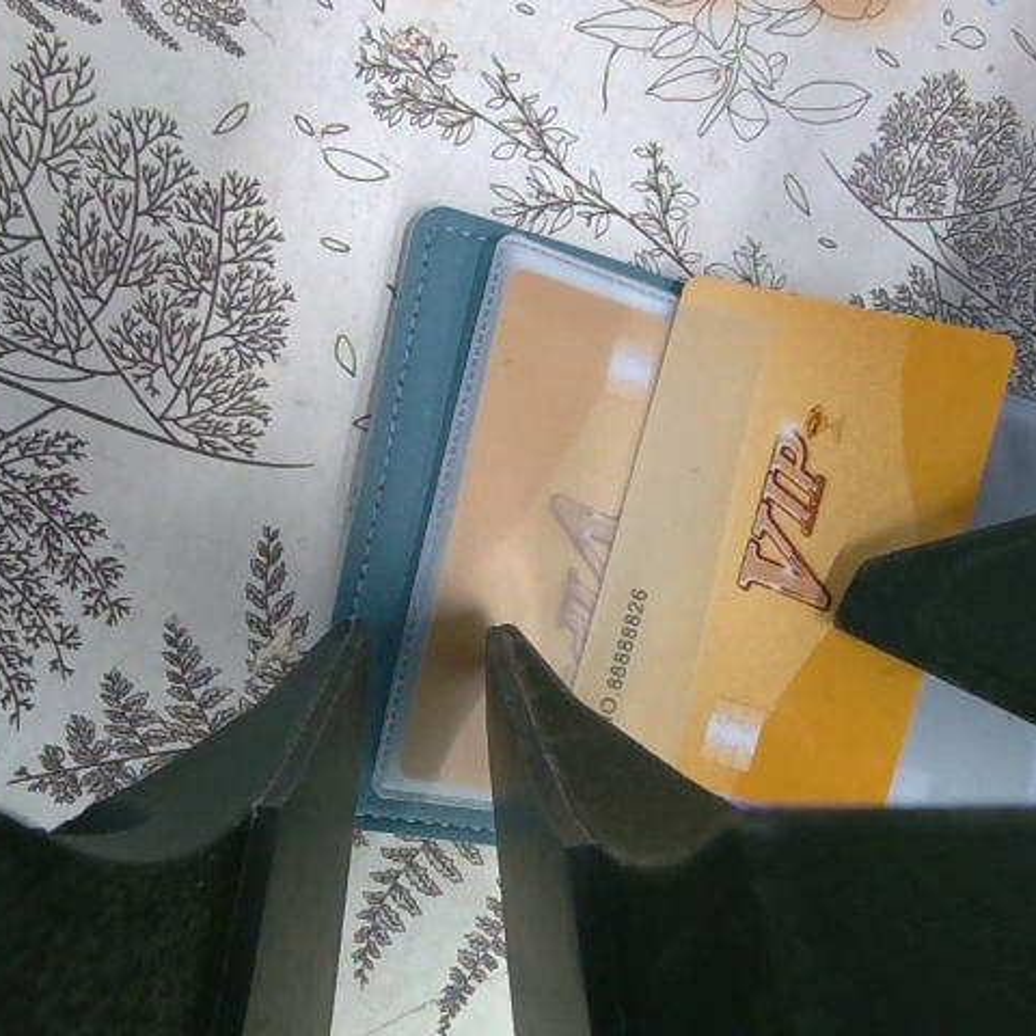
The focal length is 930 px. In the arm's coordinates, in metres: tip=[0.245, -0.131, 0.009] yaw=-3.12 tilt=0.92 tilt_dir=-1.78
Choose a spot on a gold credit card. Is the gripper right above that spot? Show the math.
Gold credit card: pixel (823, 415)
Spot straight below the gripper: (422, 641)
Offset right in the picture ≈ 0.066 m
Offset up in the picture ≈ 0.038 m
Picture right, in the arm's axes = (cos(yaw), sin(yaw)) = (cos(-3.12), sin(-3.12)) = (-1.000, -0.022)
Picture up, in the arm's axes = (-sin(yaw), cos(yaw)) = (0.022, -1.000)
Move = offset right · picture right + offset up · picture up = 0.066 · (-1.000, -0.022) + 0.038 · (0.022, -1.000) = (-0.065, -0.039) m
New position = tip + move = (0.245, -0.131) + (-0.065, -0.039) = (0.180, -0.170) m
Distance to move = √((-0.065)² + (-0.039)²) = 0.076 m
Lined up (within 0.02 m)? 0.076 ≥ 0.02, so no
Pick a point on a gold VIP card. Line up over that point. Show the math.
Gold VIP card: pixel (568, 346)
Spot straight below the gripper: (422, 641)
Offset right in the picture ≈ 0.025 m
Offset up in the picture ≈ 0.049 m
Picture right, in the arm's axes = (cos(yaw), sin(yaw)) = (cos(-3.12), sin(-3.12)) = (-1.000, -0.022)
Picture up, in the arm's axes = (-sin(yaw), cos(yaw)) = (0.022, -1.000)
Move = offset right · picture right + offset up · picture up = 0.025 · (-1.000, -0.022) + 0.049 · (0.022, -1.000) = (-0.024, -0.050) m
New position = tip + move = (0.245, -0.131) + (-0.024, -0.050) = (0.221, -0.181) m
Distance to move = √((-0.024)² + (-0.050)²) = 0.055 m
Lined up already (within 0.02 m)? 0.055 ≥ 0.02, so no
